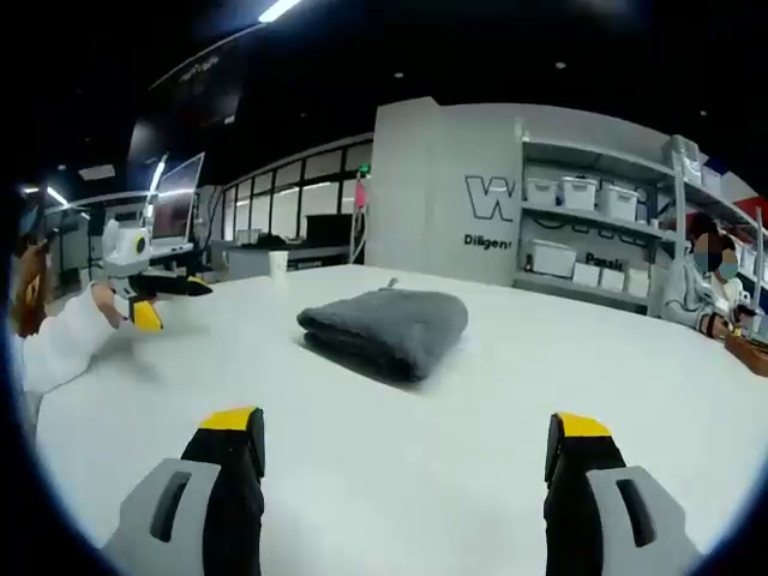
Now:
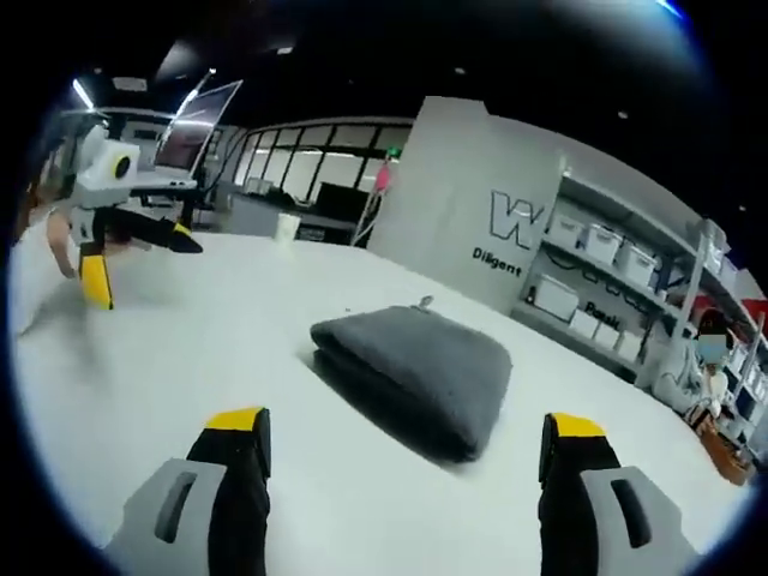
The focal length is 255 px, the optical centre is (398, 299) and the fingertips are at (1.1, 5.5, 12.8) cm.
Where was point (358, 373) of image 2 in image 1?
[336, 339]
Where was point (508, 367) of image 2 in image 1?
[462, 311]
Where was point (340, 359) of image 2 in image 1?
[322, 333]
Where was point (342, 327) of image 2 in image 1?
[320, 311]
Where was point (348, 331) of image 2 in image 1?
[321, 311]
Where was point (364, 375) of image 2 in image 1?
[340, 338]
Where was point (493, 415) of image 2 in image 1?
[447, 344]
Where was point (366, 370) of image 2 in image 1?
[341, 334]
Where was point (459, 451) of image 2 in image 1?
[413, 372]
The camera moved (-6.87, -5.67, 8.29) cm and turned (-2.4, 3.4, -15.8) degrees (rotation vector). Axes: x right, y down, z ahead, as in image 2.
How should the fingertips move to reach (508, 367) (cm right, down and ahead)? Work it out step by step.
In image 1: (462, 311)
Lens distortion: too large to triangulate
Depth by eye ≈ 26.2 cm
Right of the camera ≈ 12.4 cm
Down from the camera ≈ 7.7 cm
Offset = (right, down, depth) − fingertips = (12.4, 7.7, 26.2) − (1.1, 5.5, 12.8) = (11.3, 2.2, 13.4) cm
Is that point where the fingertips would close? no
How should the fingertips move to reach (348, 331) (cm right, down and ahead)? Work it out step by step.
In image 1: (321, 311)
Lens distortion: small
Corrected for the turn = (321, 311) rotated by (2.4, -3.4, 15.8) degrees = (305, 277)
Shift in y = 277 − 331 = -54 px
Pixels from centre = 277 − 299 = -22 px
Depth = (focal length × move down − pixels from centre × move ahead) ÷ shift = (255 × (-5.67) − (-22) × 8.29) ÷ (-54) = (-1445.85 − (-182.38)) ÷ (-54) = -1263.47 ÷ (-54) = 23.4 cm
Right of the camera = (x − centre x) × depth ÷ focal length = (348 − 398) × 23.4 ÷ 255 = -4.6 cm
Down from the camera = (y − centre y) × depth ÷ focal length = (331 − 299) × 23.4 ÷ 255 = 2.9 cm
Offset = (right, down, depth) − fingertips = (-4.6, 2.9, 23.4) − (1.1, 5.5, 12.8) = (-5.7, -2.6, 10.6) cm
Is that point where the fingertips would close? no
